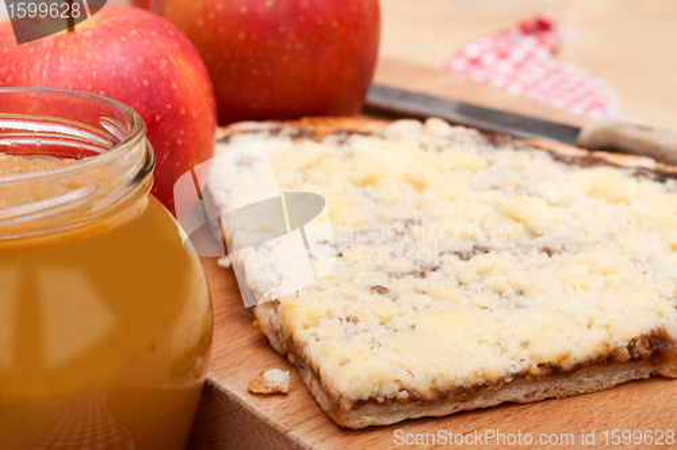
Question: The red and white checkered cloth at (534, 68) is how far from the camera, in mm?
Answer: 563 millimetres

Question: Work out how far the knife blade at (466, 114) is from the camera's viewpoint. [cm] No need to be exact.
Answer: 40 centimetres

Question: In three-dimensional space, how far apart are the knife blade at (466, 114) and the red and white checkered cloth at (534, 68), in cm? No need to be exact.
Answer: 18 centimetres

